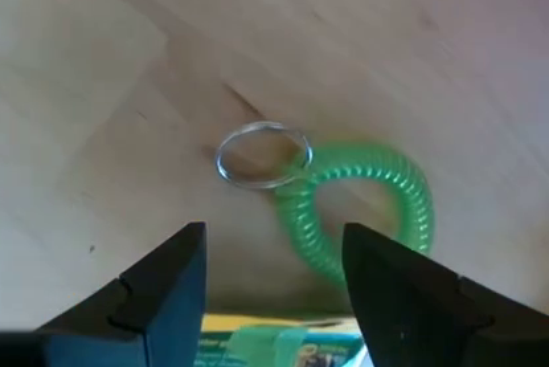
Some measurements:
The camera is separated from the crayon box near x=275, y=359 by thirteen centimetres.
